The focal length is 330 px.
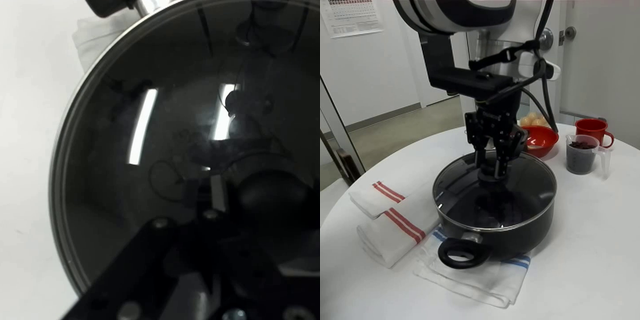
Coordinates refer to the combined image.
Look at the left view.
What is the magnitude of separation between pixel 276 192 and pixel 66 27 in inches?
9.96

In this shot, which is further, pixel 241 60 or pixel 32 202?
pixel 32 202

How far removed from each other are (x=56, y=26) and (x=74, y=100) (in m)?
0.143

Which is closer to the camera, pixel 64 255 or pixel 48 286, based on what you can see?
pixel 64 255

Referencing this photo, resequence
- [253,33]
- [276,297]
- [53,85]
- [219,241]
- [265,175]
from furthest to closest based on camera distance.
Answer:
[53,85], [253,33], [265,175], [219,241], [276,297]

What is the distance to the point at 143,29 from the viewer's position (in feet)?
0.657

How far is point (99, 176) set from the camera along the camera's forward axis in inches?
8.73

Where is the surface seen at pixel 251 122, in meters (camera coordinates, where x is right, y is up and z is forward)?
(0.059, 0.024, 0.205)

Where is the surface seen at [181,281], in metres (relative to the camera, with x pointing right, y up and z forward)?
(0.008, -0.044, 0.118)

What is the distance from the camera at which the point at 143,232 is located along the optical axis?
115mm

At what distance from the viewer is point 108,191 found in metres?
0.224

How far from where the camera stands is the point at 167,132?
0.715 ft

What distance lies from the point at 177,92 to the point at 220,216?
0.113 m

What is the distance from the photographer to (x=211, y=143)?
210mm

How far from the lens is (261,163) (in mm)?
165

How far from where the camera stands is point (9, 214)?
0.335 m

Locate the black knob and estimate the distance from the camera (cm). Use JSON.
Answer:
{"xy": [273, 189], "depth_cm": 14.9}
